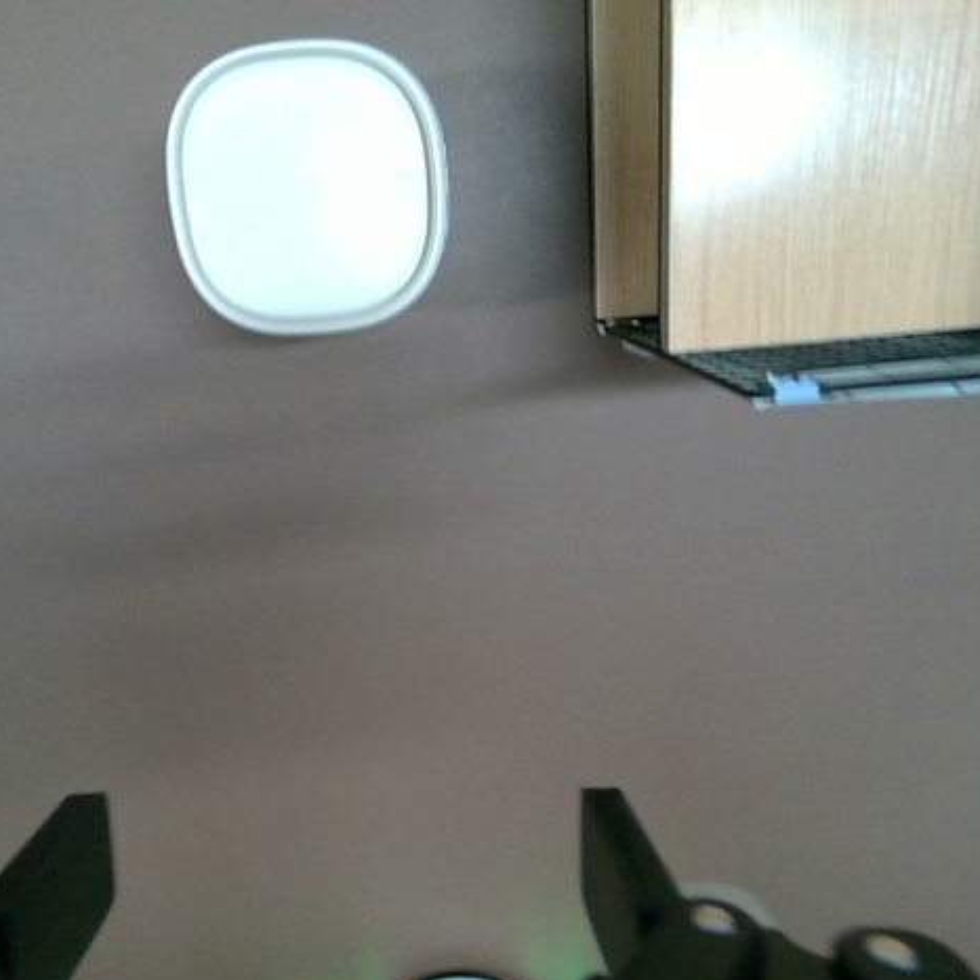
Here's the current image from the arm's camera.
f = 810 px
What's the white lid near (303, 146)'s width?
0.13m.
